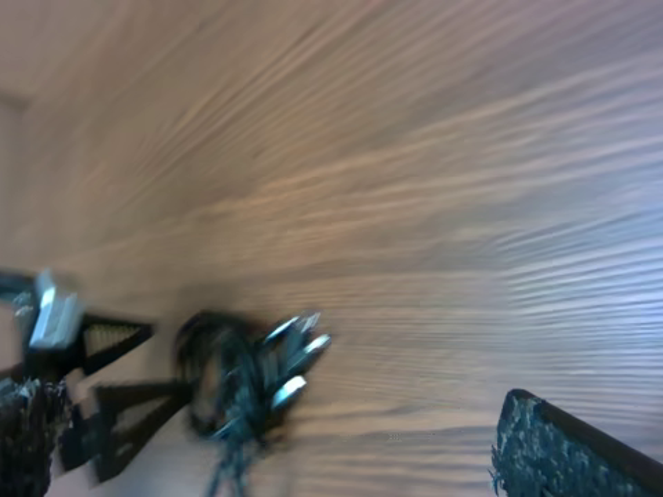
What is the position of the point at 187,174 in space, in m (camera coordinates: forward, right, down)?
(0.442, -0.147, -0.075)

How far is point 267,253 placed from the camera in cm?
35.3

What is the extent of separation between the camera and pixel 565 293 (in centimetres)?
22.3

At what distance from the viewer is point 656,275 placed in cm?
20.3

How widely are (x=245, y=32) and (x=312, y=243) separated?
230 mm

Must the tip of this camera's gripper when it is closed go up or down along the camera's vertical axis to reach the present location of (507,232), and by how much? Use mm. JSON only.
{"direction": "up", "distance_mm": 43}

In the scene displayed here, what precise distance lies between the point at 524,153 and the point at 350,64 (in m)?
0.15

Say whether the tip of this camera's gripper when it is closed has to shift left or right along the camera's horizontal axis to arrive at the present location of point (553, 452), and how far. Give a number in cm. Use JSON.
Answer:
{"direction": "right", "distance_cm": 4.8}

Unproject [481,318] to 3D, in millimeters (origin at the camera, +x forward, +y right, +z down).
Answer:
(245, 78, 37)

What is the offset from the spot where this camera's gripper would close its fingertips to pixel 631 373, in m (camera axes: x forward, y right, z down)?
(0.109, 0.137, 0.019)

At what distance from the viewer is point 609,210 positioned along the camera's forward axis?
217 mm

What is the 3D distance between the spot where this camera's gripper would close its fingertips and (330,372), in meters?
0.21

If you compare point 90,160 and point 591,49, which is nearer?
point 591,49

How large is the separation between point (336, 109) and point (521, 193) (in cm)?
14.8

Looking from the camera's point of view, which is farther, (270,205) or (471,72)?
(270,205)

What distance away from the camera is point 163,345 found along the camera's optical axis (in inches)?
16.68

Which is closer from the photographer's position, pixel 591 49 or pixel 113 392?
pixel 591 49

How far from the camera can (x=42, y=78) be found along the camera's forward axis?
81.6 cm

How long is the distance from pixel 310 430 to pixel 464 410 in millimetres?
109

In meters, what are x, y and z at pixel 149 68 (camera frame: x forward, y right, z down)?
(0.529, -0.224, -0.222)

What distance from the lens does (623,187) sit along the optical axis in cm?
21.5

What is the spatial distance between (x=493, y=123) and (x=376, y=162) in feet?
0.25

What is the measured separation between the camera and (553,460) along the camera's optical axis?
0.08 m

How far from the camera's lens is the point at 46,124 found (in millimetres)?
773

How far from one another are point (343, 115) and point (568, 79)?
0.464 feet

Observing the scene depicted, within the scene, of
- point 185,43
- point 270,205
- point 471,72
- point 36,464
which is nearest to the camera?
point 36,464

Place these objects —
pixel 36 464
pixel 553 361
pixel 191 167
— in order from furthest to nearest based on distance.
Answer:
pixel 191 167 → pixel 553 361 → pixel 36 464
